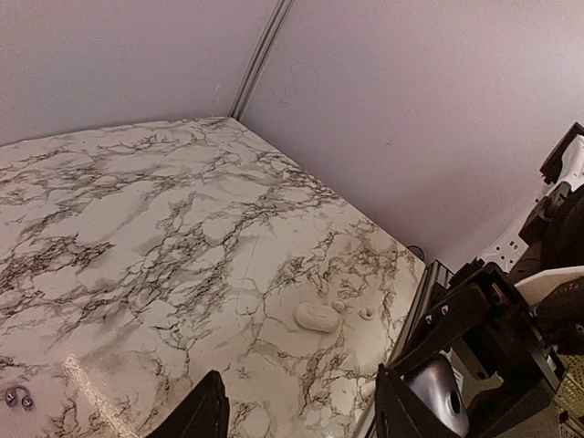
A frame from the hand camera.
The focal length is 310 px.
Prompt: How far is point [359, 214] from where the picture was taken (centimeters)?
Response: I'd say 76.0 cm.

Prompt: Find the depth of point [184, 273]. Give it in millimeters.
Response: That's 388 mm.

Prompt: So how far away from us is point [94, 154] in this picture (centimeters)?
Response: Its depth is about 47.6 cm.

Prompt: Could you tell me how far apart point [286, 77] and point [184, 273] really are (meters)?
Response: The distance is about 0.652 m.

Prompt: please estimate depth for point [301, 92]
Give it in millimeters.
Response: About 800 mm.

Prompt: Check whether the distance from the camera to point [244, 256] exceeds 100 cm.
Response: No

